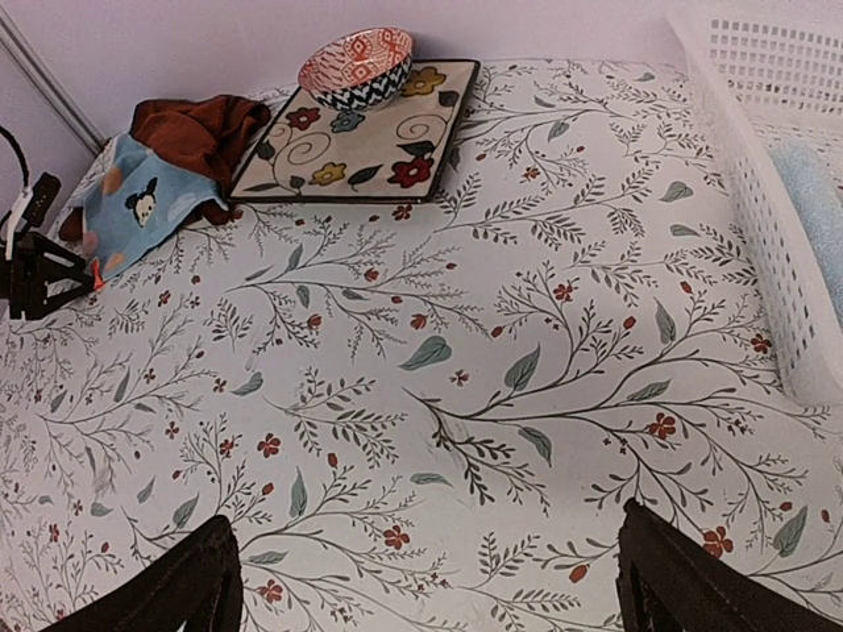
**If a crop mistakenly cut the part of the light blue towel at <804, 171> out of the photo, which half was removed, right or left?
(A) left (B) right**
(B) right

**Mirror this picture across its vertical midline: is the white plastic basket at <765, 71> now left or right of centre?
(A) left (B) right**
(A) left

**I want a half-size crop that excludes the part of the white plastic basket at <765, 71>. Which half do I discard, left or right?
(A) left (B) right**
(B) right

